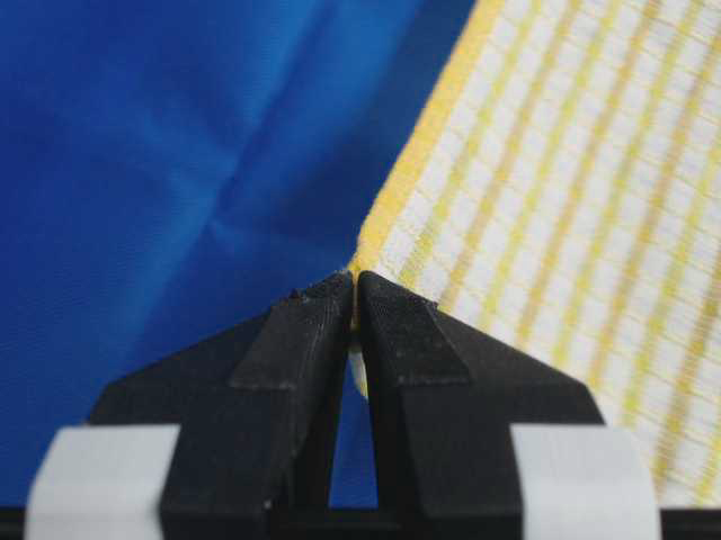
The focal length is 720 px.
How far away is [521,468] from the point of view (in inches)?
2.66

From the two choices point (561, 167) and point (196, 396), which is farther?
point (561, 167)

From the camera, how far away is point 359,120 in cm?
24.7

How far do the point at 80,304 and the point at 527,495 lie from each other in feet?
0.637

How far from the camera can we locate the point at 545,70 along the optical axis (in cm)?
25.0

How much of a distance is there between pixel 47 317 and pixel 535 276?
15.6 cm

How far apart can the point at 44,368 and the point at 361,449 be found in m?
0.102

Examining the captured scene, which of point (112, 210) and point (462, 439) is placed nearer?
point (462, 439)

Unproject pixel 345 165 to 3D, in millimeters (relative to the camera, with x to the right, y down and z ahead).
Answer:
(-1, -34, 241)

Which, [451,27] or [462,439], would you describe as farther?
[451,27]

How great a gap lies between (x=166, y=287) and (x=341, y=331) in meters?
0.108

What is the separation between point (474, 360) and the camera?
10.0cm

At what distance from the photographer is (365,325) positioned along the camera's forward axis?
13.7 centimetres

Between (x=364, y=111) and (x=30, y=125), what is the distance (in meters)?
0.118

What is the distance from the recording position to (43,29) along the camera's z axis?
0.265 m

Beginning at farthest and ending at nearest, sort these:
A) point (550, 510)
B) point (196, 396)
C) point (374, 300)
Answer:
1. point (374, 300)
2. point (196, 396)
3. point (550, 510)

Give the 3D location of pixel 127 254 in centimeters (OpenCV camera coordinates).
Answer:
(-7.2, -0.4, 23.4)

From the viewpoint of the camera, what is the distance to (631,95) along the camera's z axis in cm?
24.8

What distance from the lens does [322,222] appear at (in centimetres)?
23.5

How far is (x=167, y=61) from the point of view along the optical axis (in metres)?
0.258

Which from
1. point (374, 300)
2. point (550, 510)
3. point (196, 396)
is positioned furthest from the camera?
point (374, 300)

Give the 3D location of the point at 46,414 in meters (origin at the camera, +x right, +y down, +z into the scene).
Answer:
(-0.092, 0.046, 0.219)

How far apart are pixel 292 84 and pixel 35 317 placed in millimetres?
116
